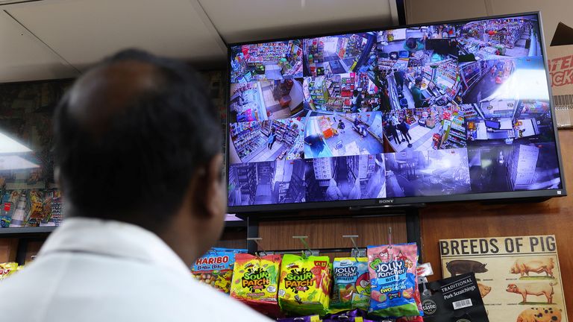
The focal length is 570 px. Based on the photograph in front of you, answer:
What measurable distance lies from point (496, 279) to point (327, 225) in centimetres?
95

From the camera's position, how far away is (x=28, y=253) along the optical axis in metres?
4.09

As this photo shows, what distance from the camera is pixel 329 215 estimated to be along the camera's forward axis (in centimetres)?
329

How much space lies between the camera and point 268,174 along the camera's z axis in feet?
10.6

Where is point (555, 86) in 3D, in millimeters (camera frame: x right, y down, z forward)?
(1545, -426, 3248)

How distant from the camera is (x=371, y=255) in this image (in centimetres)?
285

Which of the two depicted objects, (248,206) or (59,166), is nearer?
(59,166)

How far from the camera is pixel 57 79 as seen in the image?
433 centimetres

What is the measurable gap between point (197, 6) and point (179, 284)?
2998mm

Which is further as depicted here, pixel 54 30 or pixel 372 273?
pixel 54 30

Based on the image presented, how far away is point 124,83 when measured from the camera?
67 cm

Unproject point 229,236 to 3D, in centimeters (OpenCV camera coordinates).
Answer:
(-38, 50, 377)

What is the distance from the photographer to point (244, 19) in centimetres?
354

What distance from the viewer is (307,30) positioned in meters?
3.68

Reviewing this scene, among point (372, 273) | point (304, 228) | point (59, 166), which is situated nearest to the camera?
point (59, 166)

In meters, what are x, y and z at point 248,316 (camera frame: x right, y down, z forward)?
(-0.04, 0.17, 0.61)

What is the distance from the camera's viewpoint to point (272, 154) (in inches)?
129

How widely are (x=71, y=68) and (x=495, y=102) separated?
2986mm

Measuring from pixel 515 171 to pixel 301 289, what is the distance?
1266 mm

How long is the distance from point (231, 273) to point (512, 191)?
1.56 metres

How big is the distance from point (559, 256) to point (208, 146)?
2.76 metres

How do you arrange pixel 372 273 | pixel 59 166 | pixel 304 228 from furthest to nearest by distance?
pixel 304 228 → pixel 372 273 → pixel 59 166

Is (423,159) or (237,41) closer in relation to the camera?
(423,159)
